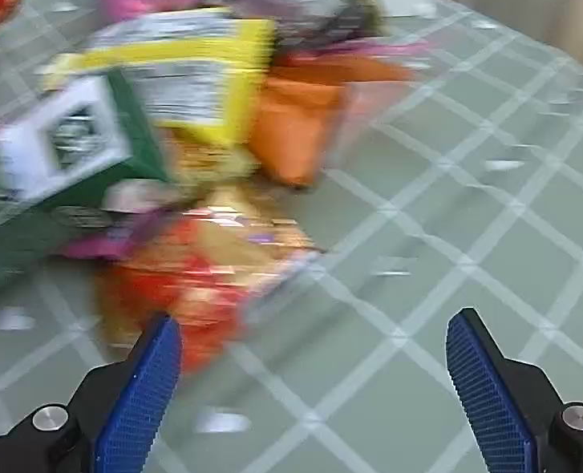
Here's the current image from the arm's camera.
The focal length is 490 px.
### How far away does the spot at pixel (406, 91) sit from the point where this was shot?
About 30.4 centimeters

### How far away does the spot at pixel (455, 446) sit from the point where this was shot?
About 16.9 centimeters

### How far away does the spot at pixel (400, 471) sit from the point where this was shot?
About 16.5 centimeters

